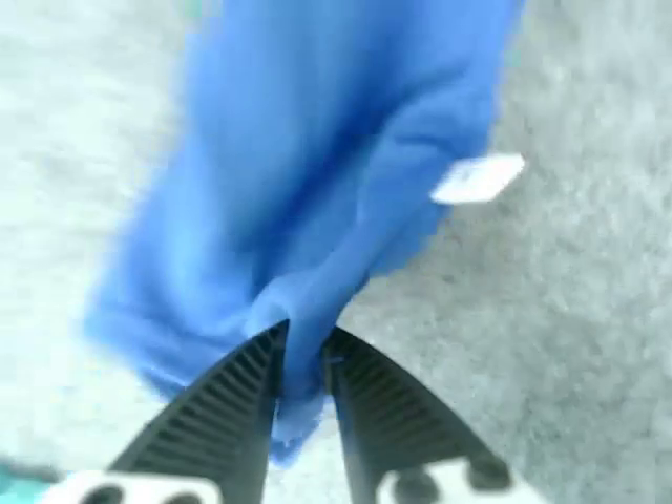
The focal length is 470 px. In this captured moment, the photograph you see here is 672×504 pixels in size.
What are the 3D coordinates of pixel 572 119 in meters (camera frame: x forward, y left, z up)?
(0.158, -0.079, 0.045)

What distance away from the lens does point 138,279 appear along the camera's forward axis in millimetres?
186

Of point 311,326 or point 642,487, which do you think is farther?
point 642,487

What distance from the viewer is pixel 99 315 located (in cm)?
20.0

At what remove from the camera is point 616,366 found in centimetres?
16.8

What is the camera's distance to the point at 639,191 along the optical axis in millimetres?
160

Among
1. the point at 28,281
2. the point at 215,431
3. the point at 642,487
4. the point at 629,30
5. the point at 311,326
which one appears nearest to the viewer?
the point at 215,431

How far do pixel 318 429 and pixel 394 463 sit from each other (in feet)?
0.393

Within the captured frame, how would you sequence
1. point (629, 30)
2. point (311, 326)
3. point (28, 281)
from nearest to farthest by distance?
point (311, 326) < point (629, 30) < point (28, 281)

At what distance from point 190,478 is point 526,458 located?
0.143m

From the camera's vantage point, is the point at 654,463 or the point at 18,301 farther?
the point at 18,301

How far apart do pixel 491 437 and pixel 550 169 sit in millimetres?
101

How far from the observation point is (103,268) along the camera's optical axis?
199 millimetres

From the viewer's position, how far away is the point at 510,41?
0.509ft

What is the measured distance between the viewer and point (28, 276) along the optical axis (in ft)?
0.678

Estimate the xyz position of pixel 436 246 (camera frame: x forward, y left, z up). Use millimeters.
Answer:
(173, -37, 3)

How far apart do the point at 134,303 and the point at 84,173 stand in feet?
0.183

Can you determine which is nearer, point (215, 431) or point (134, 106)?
point (215, 431)

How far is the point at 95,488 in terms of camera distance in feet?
0.234

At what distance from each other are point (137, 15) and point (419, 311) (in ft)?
0.491

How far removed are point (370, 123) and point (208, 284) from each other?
0.266 feet

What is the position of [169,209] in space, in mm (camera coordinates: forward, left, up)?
(177, 62, 16)

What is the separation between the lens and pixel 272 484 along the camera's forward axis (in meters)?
0.206
